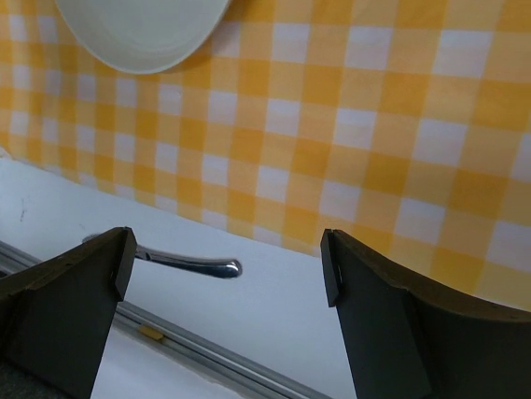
Suppose a camera move to centre the yellow-and-white checked cloth at x=356, y=101 is too small. Which side of centre will the yellow-and-white checked cloth at x=356, y=101 still be on, left or right?
1: right 2: left
1
Would shoving the round white plate at x=142, y=19 rightward bring it closer to the middle of the picture?
1: yes 2: no
1
Of the left or right border of the picture, which does the yellow-and-white checked cloth at x=356, y=101 sit nearer to?
1: right 2: left
1
